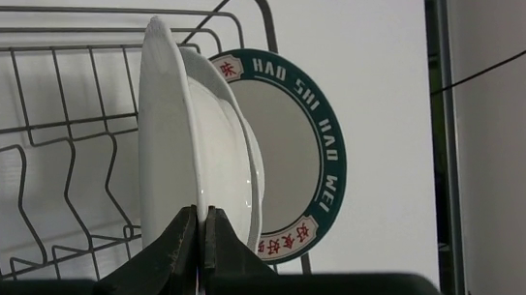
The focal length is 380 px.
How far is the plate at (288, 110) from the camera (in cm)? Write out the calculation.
Actual span ≈ 15.2 cm
Opposite edges: (266, 52), (312, 247)
Apparent span = √((312 - 266)² + (247 - 52)²) = 200 px
Distance from the camera = focal length · actual span / apparent span = 380 · 15.2 / 200 = 28.9 cm
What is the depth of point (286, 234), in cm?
31.0
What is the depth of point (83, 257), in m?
0.335
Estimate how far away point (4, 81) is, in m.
0.305
